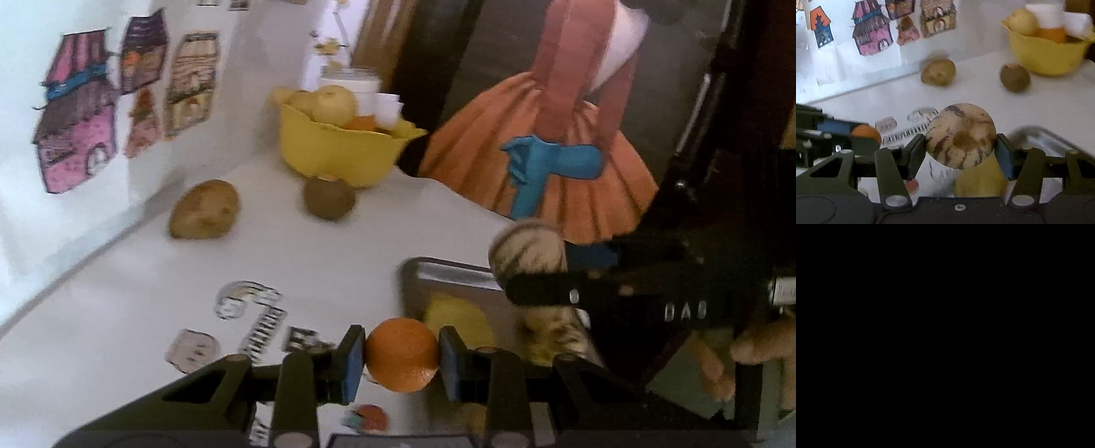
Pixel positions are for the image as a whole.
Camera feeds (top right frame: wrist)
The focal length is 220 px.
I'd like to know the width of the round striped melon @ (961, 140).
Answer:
About 4.2 centimeters.
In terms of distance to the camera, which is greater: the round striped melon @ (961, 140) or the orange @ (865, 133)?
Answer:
The orange.
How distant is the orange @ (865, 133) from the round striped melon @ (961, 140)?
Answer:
About 10.5 centimeters.
